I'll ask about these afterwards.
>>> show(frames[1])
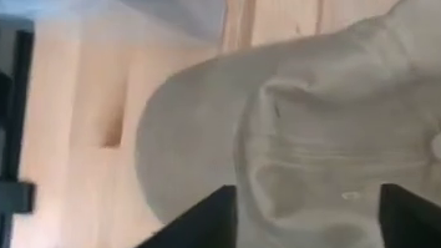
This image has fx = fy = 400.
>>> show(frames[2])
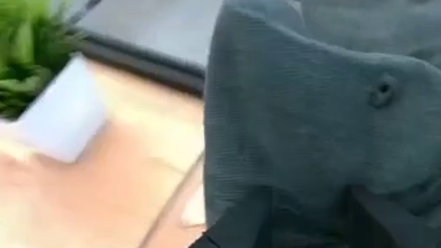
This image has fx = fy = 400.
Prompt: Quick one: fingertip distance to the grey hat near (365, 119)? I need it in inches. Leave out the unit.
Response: 1.1

